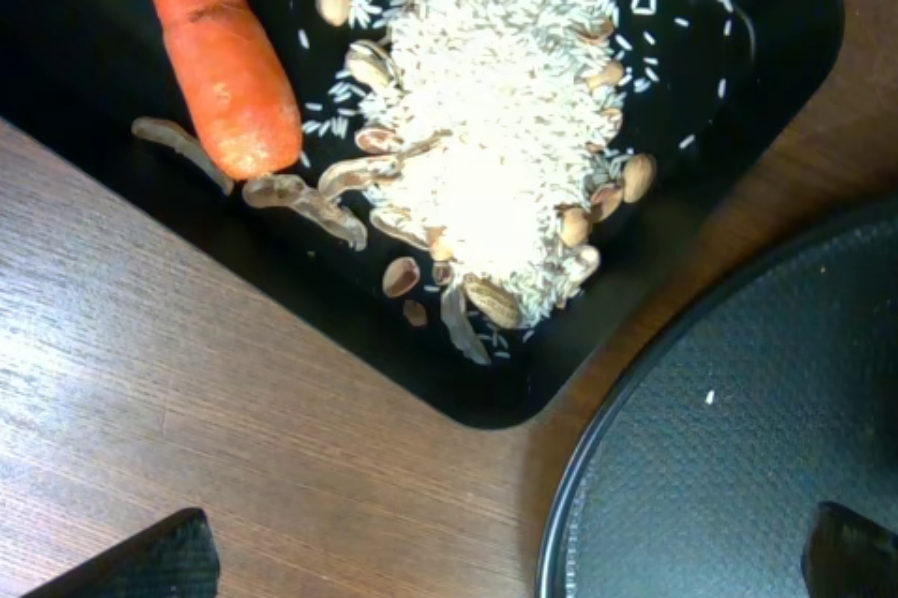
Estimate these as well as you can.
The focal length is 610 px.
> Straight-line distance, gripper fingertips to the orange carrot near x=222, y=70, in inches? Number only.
6.8
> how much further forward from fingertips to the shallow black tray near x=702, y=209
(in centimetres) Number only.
13.7
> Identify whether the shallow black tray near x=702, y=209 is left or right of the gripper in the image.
right
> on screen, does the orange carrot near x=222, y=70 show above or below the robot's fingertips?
above
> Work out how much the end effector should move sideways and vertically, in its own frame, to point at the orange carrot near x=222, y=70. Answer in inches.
3.6 to the left; 2.4 up
